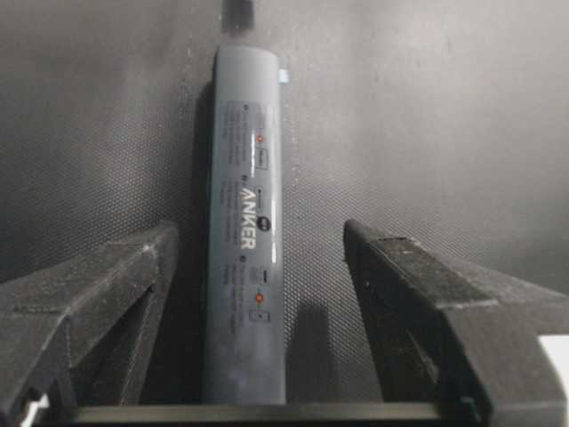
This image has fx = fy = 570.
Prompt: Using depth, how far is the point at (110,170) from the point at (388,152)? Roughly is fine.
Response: 0.08 metres

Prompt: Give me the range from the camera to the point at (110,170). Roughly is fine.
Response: 0.15 metres

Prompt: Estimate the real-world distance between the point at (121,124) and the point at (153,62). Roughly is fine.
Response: 0.02 metres

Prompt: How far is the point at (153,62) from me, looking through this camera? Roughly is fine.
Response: 0.16 metres

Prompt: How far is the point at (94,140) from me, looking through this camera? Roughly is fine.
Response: 0.15 metres

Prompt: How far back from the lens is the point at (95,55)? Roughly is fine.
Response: 0.16 metres

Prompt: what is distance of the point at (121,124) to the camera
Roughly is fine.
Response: 0.15 metres

